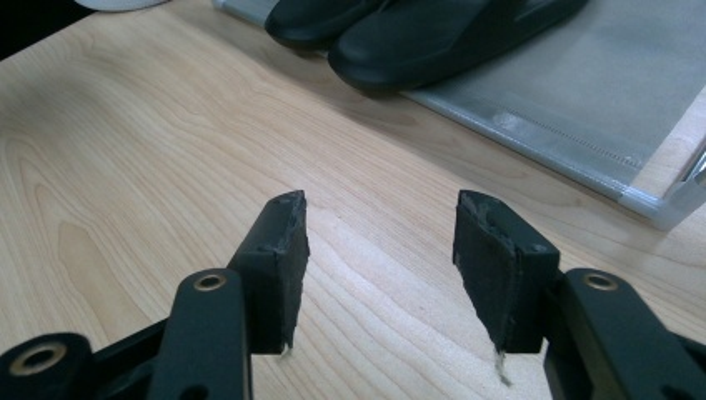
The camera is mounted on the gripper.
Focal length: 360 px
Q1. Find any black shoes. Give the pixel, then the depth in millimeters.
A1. (417, 29), 270 mm

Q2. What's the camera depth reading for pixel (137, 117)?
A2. Around 323 mm.

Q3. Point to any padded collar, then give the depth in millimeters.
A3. I don't see any padded collar in this image.

